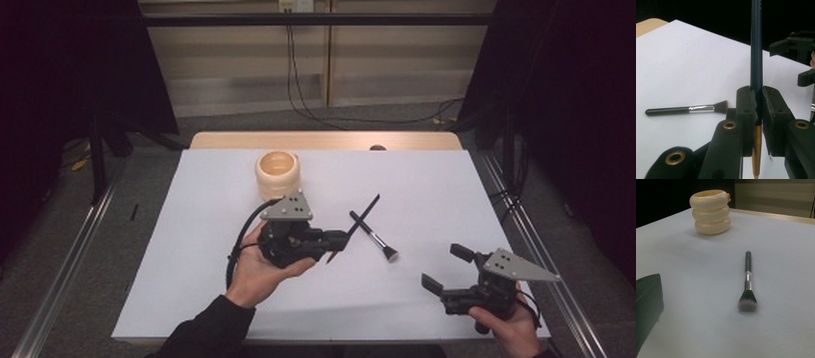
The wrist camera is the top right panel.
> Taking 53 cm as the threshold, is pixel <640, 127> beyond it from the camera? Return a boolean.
False
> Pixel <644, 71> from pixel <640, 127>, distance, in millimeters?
About 148 mm
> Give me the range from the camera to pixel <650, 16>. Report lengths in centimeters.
About 141.1 cm
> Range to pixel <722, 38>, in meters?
About 0.528 m
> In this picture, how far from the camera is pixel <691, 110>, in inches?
About 12.0 in
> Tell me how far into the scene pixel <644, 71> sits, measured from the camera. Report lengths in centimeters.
About 38.0 cm
